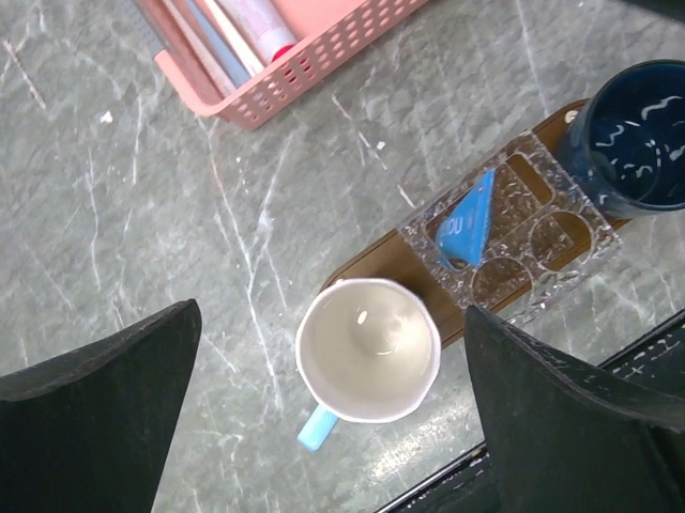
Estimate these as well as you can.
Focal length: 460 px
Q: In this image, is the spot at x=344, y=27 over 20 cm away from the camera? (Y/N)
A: Y
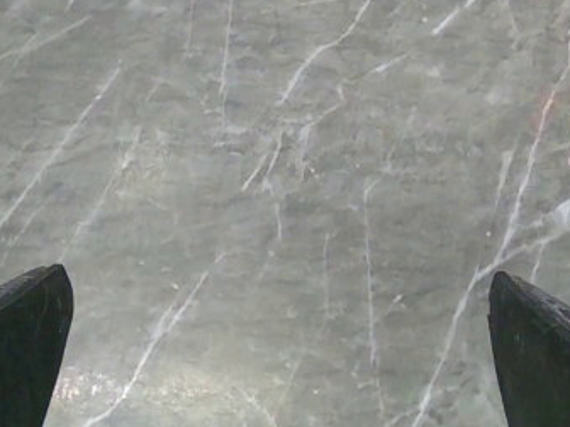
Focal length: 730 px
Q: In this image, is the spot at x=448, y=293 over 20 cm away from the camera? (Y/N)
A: Y
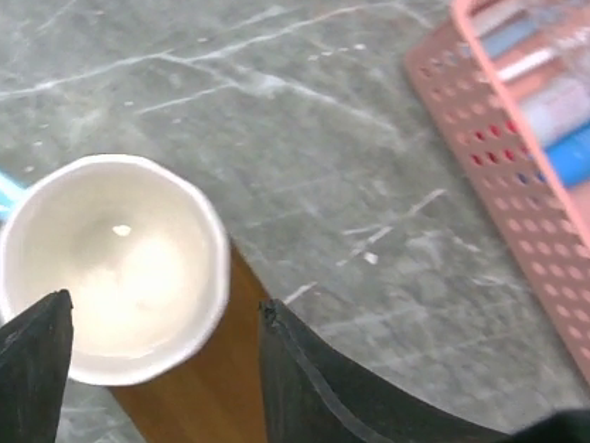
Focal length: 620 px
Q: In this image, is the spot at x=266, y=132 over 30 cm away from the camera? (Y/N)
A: Y
